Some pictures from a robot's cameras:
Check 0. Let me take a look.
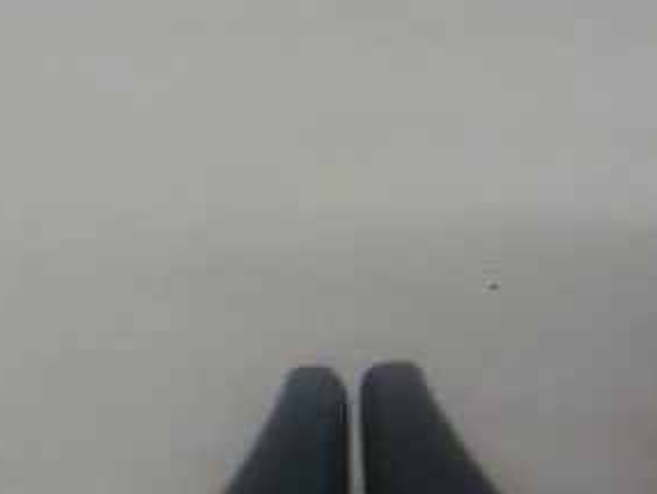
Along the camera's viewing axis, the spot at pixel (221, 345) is 408 millimetres out.
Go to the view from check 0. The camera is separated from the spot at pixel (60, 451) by 373 millimetres.
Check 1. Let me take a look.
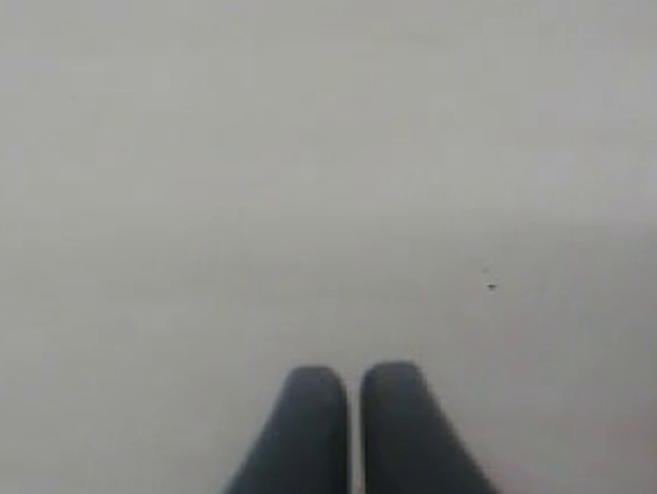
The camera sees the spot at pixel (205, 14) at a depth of 629 millimetres.
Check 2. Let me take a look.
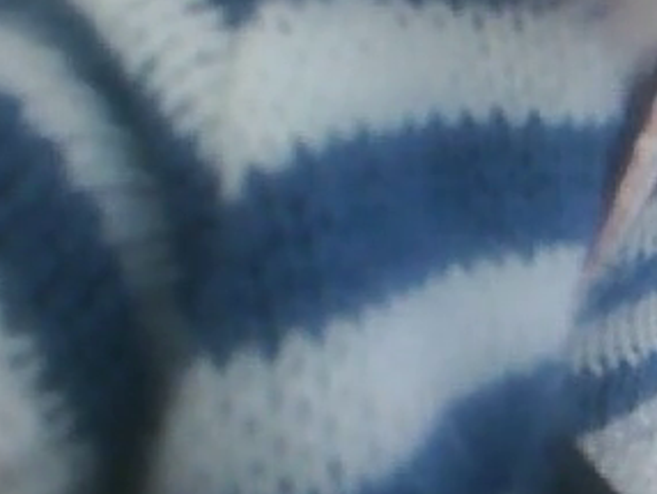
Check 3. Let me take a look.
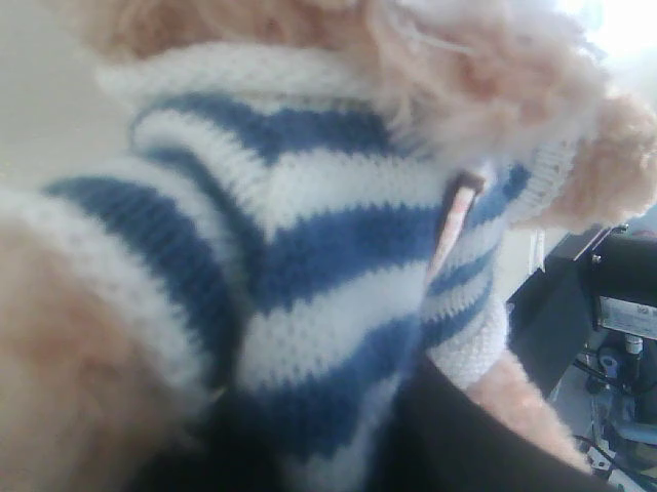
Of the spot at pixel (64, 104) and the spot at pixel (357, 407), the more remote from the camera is the spot at pixel (64, 104).
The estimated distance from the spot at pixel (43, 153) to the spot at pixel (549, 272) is 435 millimetres.
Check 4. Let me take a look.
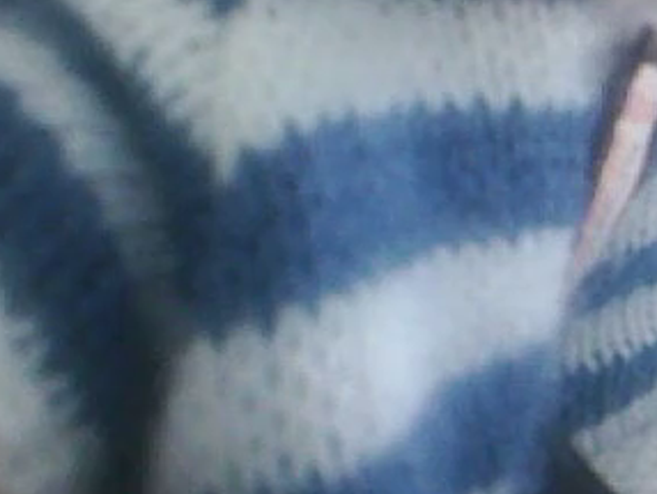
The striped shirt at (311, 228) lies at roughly 74 millimetres from the camera.
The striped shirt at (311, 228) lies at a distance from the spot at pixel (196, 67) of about 13 millimetres.
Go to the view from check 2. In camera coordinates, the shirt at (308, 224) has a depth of 74 millimetres.
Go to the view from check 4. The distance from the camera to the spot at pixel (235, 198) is 75 millimetres.
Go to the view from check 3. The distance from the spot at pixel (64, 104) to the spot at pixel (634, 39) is 600 millimetres.
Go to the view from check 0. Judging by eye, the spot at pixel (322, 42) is 593 millimetres from the camera.
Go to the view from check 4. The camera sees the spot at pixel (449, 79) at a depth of 83 millimetres.
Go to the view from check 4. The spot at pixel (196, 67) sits 76 millimetres from the camera.
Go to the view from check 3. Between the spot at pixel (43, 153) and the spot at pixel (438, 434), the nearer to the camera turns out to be the spot at pixel (438, 434).
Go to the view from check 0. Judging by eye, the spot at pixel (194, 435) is 375 millimetres from the camera.
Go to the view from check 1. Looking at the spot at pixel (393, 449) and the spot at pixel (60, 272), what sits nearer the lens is the spot at pixel (393, 449).
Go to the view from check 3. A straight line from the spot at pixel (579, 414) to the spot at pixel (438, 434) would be 3643 millimetres long.
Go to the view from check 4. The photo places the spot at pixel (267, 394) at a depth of 74 millimetres.
